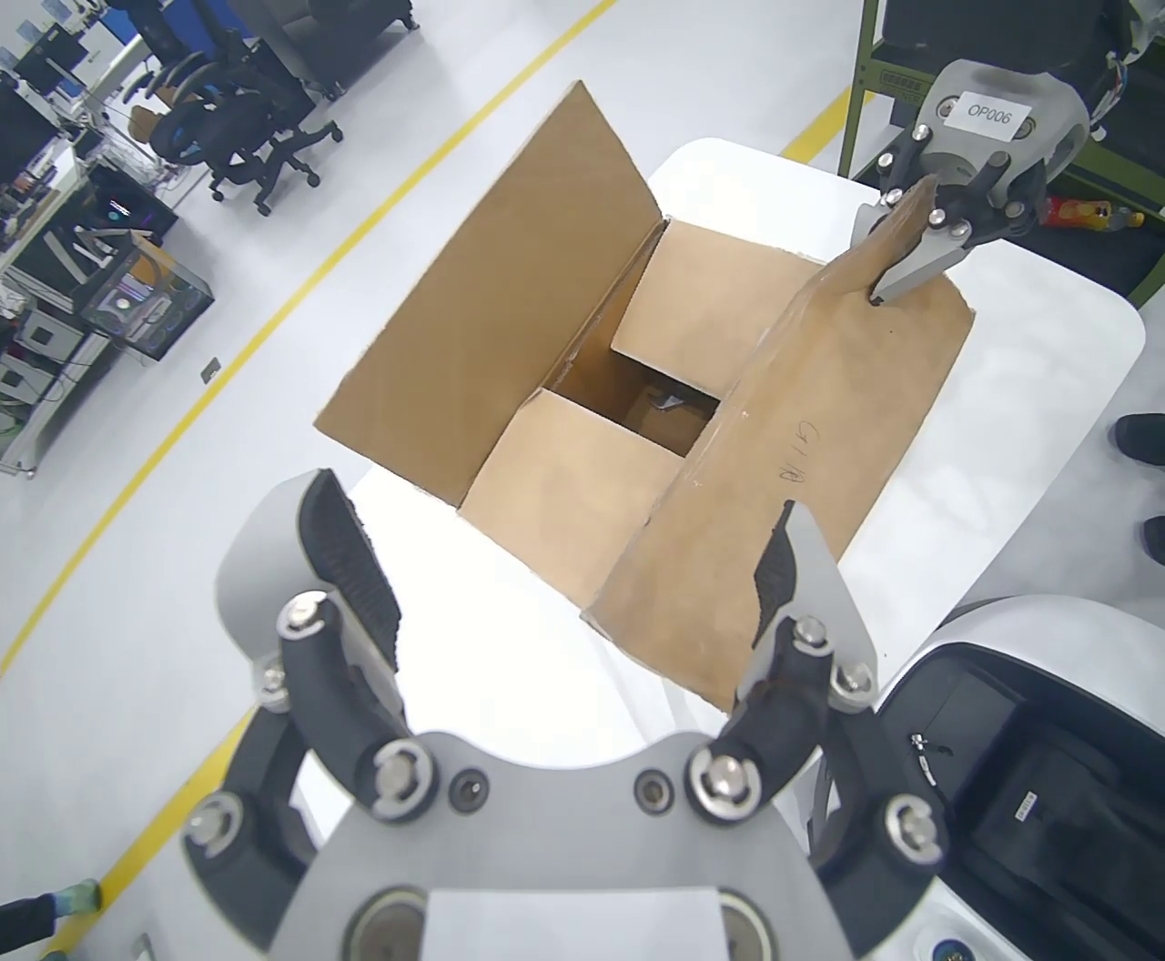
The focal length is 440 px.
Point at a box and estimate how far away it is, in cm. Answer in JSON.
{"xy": [621, 389], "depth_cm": 44.2}
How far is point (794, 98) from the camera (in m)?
1.410
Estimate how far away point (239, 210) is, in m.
2.524
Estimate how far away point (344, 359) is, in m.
1.703
